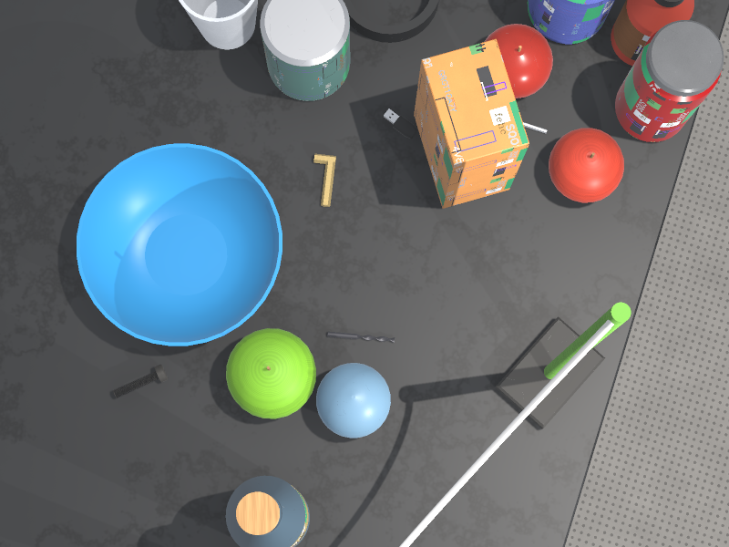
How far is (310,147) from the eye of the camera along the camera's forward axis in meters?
1.361

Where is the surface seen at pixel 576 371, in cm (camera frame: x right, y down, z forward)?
(18.1, 8.4, 131.3)

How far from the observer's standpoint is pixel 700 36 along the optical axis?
4.005ft

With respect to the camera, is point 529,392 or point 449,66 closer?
point 449,66

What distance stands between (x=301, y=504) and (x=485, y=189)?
32.8cm

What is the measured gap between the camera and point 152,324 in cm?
130.7

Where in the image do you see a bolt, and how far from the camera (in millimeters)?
[142, 381], 1314 millimeters

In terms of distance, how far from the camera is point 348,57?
1.329 metres

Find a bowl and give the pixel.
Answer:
(179, 244)

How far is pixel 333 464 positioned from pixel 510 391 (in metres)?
0.163

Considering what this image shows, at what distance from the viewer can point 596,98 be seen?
137.0 centimetres

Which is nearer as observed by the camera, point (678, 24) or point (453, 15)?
point (678, 24)

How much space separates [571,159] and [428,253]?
0.150 metres

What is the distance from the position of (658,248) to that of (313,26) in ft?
3.831

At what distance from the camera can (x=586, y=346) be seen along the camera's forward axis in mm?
1005

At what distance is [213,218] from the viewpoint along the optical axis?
1344 millimetres

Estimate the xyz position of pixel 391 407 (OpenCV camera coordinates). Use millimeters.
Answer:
(23, 116, 1322)

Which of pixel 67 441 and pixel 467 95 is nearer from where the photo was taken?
pixel 467 95

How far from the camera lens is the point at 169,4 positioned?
4.535 ft
